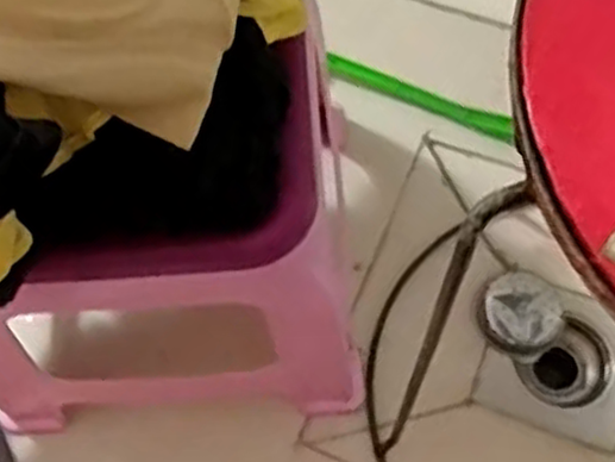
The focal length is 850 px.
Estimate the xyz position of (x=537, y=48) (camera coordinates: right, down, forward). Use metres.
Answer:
(0.077, -0.061, 0.286)

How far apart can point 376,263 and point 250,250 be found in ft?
0.969

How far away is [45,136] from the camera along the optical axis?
0.320 meters

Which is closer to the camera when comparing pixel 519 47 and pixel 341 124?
pixel 519 47

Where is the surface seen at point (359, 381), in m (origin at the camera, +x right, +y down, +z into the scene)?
(0.042, 0.122, 0.687)

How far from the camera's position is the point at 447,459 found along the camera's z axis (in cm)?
67.6

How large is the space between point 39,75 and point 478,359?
0.473 meters

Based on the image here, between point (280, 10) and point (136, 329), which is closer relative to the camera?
point (280, 10)

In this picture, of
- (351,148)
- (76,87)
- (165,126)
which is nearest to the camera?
(76,87)

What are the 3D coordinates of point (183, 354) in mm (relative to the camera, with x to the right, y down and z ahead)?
(-108, 107, 733)

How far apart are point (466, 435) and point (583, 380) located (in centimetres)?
12.0

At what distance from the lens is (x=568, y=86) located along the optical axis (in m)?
0.278

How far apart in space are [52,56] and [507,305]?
479 mm

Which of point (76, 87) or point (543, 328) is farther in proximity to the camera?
point (543, 328)

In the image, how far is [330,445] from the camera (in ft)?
2.216

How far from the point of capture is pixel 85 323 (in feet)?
2.251

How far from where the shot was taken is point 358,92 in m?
0.802

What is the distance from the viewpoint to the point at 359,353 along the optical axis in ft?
2.316

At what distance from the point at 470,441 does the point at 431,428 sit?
34 millimetres

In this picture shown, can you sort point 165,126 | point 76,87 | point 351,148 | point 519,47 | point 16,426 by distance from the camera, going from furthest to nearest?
point 351,148 > point 16,426 > point 165,126 > point 76,87 > point 519,47

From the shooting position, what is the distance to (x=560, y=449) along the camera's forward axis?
68.7 centimetres

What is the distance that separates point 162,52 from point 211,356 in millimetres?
411

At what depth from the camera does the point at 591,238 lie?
257 millimetres
